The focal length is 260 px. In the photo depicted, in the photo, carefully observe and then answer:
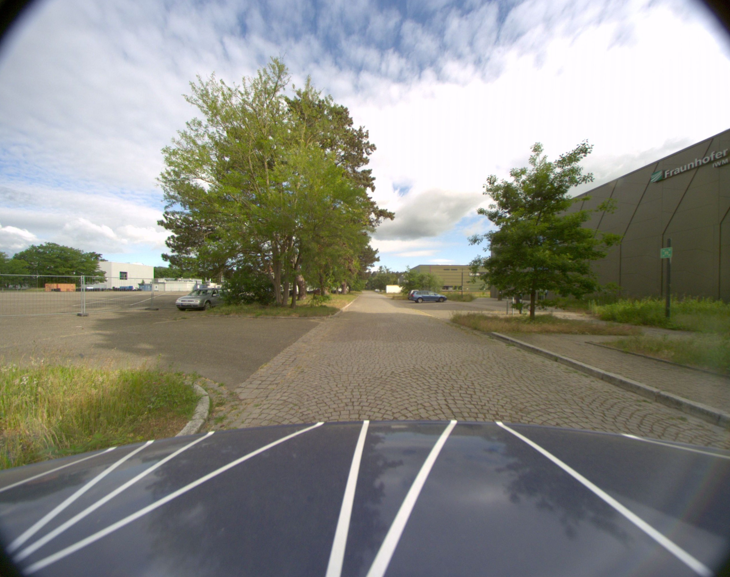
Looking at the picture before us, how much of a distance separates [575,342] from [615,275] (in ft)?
59.4

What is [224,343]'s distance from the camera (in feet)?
25.4

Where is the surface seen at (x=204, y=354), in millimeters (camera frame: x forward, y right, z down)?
(6460, -3984, 1645)

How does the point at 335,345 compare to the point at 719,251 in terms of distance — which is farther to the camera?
the point at 719,251

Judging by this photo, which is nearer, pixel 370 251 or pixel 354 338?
pixel 354 338

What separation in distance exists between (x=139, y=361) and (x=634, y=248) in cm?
2806

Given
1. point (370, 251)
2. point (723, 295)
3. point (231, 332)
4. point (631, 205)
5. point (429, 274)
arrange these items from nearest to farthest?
point (231, 332) < point (723, 295) < point (631, 205) < point (370, 251) < point (429, 274)

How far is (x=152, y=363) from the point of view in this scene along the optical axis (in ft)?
19.0

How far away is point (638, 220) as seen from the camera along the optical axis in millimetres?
18260

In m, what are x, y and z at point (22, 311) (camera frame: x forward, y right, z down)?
(15.53, -20.33, 1.38)

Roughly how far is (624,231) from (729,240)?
5.83 metres

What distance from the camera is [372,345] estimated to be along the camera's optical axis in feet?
24.7

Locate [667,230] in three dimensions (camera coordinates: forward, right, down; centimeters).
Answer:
(1650, 1949, -371)

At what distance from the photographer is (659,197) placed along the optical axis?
17.0 metres

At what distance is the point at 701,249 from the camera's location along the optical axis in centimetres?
1466

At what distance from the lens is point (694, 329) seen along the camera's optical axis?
9.31 metres

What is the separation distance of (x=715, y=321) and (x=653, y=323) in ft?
6.14

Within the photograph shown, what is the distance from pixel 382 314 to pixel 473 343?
9179 millimetres

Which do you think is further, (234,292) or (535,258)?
(234,292)

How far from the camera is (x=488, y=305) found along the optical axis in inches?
1000

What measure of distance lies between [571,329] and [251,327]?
12132 mm

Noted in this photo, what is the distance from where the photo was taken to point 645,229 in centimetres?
1782

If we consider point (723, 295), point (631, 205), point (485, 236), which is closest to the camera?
point (485, 236)
